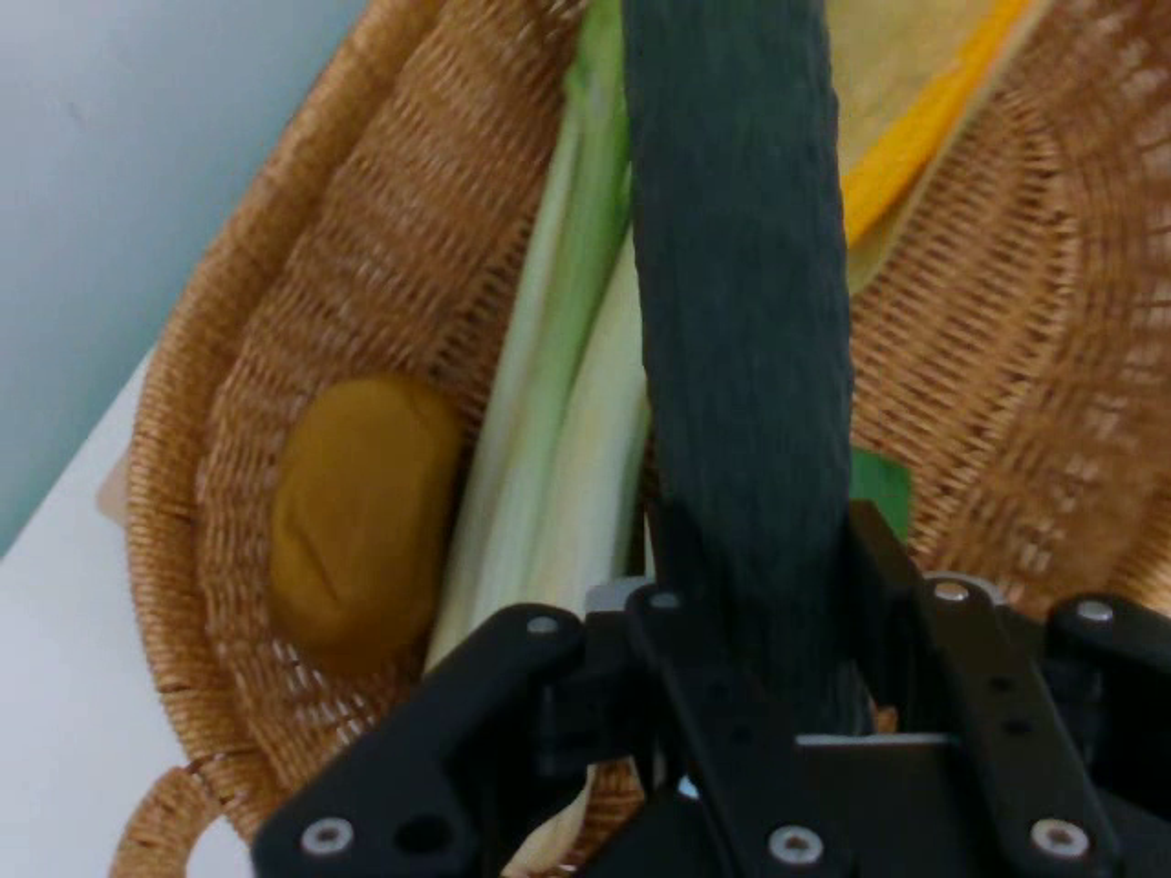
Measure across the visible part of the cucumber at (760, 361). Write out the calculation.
Actual span ≈ 3.3 cm
Opposite edges: (646, 368), (849, 356)
Apparent span = √((849 − 646)² + (368 − 356)²) = 203 px
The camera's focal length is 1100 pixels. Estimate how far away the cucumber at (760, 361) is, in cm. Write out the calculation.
Distance = focal length × actual span ÷ apparent span = 1100 × 3.3 ÷ 203 = 17.9 cm
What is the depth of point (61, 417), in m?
0.406
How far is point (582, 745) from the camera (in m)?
0.145
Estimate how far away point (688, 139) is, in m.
0.170
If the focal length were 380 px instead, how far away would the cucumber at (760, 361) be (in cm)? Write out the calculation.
Distance = focal length × actual span ÷ apparent span = 380 × 3.3 ÷ 203 = 6.2 cm
